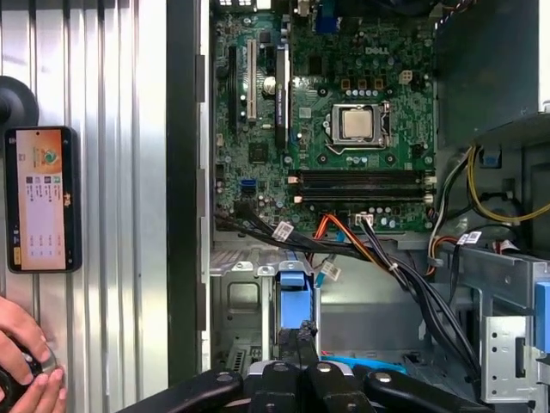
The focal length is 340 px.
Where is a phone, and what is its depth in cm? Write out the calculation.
Position in the image: (40, 198)
Edge pixels: (41, 127), (45, 272)
Apparent size = √((45 − 41)² + (272 − 127)²) = 145 px
Physical size ≈ 16.5 cm
Distance = focal length × physical size / apparent size = 340 × 16.5 / 145 = 38.7 cm
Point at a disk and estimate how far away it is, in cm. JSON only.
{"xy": [293, 315], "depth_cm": 23.8}
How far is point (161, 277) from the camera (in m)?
0.40
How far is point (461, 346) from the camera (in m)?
0.28
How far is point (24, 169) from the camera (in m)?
0.38
